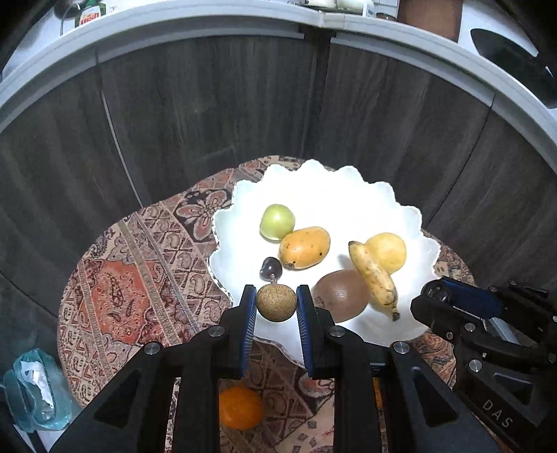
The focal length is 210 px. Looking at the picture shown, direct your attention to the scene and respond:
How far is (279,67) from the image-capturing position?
340mm

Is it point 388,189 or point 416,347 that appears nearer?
point 416,347

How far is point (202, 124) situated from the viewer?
340 mm

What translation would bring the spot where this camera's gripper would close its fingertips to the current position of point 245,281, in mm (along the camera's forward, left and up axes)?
(99, 34, -15)

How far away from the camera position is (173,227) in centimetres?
29.8

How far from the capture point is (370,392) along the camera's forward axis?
0.05m

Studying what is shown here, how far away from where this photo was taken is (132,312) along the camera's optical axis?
21.2 cm

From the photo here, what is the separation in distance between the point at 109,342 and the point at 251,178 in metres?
0.35

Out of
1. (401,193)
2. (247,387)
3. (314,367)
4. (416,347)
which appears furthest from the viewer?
(401,193)

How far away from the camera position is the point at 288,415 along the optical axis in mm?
161

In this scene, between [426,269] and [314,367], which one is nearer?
[314,367]

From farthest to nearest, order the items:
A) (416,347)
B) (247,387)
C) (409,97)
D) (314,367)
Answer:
(409,97), (416,347), (247,387), (314,367)

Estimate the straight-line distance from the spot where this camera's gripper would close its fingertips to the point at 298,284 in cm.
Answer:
12.8

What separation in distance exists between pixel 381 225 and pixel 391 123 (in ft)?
0.71

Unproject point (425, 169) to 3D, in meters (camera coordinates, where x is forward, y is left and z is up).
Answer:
(0.322, -0.284, 0.126)

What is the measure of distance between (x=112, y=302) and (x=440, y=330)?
0.34 m

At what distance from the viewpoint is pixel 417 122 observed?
0.28 meters

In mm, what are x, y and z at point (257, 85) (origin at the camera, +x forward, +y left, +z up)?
(349, 38, 298)

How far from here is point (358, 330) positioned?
0.696 ft

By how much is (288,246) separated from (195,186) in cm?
22.3

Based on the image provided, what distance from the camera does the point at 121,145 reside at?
0.26 meters

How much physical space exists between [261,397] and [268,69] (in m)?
0.52

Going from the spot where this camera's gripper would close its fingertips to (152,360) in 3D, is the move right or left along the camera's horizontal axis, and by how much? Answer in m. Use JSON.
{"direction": "left", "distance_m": 0.044}

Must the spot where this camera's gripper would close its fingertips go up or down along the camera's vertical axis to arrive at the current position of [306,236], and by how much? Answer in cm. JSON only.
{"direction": "up", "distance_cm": 3.5}

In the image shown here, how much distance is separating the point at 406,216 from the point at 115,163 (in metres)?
0.47

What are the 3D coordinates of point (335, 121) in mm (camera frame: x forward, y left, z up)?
(434, -138, 266)

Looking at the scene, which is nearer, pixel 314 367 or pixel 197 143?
pixel 314 367
